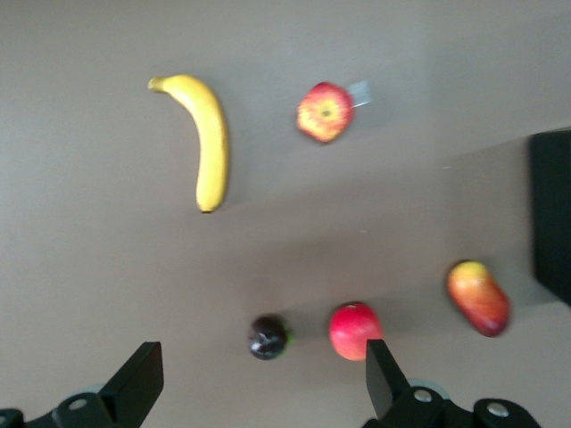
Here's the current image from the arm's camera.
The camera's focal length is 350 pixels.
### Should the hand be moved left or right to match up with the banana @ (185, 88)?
Left.

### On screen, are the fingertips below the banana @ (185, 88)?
Yes.

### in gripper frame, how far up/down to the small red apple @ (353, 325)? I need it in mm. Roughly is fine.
116 millimeters down.

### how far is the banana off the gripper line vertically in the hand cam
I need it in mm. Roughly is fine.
204 millimeters up.

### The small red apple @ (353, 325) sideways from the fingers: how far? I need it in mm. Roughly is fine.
101 millimeters to the right.

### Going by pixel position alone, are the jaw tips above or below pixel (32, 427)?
Above.

